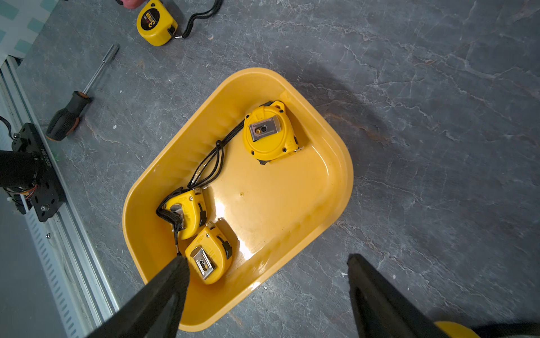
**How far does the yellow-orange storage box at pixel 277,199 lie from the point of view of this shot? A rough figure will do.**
23cm.

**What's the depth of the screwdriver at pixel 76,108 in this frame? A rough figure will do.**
34cm.

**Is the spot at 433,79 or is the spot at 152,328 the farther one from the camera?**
The spot at 433,79.

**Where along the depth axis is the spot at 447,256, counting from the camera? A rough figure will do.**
18cm.

